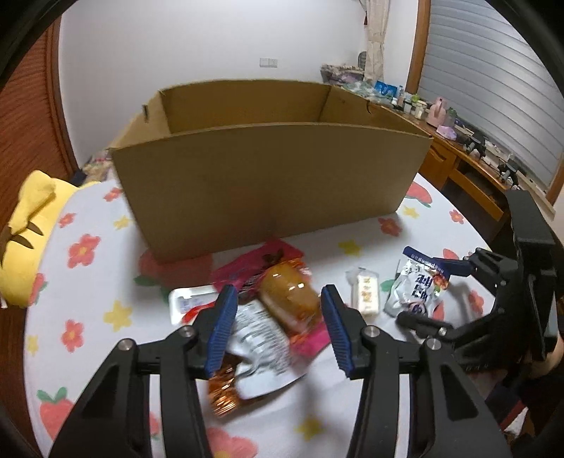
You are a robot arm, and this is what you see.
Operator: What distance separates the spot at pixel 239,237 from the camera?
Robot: About 7.7 inches
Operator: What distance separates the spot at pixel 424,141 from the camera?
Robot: About 7.1 inches
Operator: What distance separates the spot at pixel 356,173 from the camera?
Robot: About 7.3 inches
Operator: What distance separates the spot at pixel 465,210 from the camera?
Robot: About 45.9 inches
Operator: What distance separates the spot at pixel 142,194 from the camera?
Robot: About 4.9 inches
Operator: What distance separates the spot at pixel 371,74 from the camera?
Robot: About 57.0 inches
